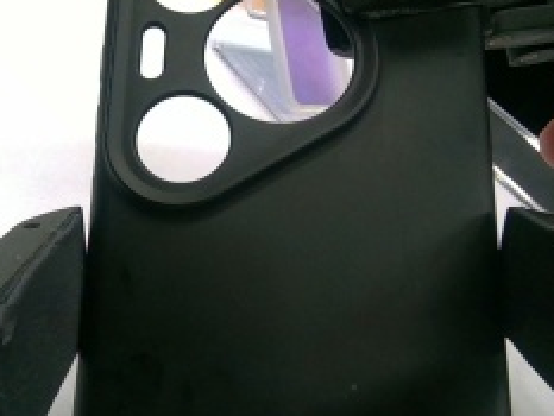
> distance from camera to the case at pixel column 293, row 303? Use cm.
8.3
> Under 4 centimeters from the camera, the spot at column 419, row 196?
No
> Estimate the camera's range to the spot at column 170, row 262. Use cm.
8.4
> Tell me the distance from the viewpoint to the spot at column 272, row 150. Use cm.
9.0
> Depth to the spot at column 493, row 353, please. Use cm.
8.4
> what's the real distance the spot at column 493, row 353 to the case at pixel column 293, row 303
Use cm.
3.3
